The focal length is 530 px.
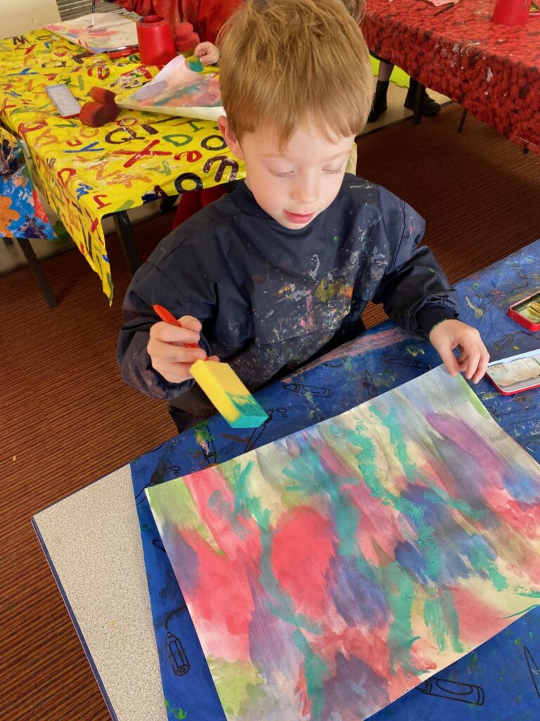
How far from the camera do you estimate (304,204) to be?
2.06 feet

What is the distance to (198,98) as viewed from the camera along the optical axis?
4.22 ft

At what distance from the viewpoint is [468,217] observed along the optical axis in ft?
7.14

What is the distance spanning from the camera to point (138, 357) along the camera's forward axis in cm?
65

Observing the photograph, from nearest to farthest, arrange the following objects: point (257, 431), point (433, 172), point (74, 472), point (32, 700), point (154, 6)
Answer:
1. point (257, 431)
2. point (32, 700)
3. point (74, 472)
4. point (154, 6)
5. point (433, 172)

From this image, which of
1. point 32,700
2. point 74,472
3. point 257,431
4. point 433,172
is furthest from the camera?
point 433,172

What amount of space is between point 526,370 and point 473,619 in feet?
1.12

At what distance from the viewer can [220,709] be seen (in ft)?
1.46

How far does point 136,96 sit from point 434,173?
155cm

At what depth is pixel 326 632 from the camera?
1.55 feet

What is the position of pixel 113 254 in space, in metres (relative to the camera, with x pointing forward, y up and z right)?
(2.09, 0.42, -0.62)

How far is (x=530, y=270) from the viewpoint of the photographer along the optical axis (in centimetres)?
83

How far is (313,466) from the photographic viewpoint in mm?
593

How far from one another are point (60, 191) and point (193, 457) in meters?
0.84

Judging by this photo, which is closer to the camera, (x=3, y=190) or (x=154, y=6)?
(x=3, y=190)

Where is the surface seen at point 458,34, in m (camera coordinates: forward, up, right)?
(1.54, 0.95, 0.55)

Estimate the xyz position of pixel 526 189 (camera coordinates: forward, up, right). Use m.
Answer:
(2.29, 0.74, 1.11)

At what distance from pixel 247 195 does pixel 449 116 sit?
97.8 inches

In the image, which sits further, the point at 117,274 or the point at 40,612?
the point at 117,274

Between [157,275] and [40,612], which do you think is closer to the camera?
[157,275]

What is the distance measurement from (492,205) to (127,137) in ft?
5.32

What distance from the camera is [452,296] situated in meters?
0.77

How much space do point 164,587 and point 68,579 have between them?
0.34ft
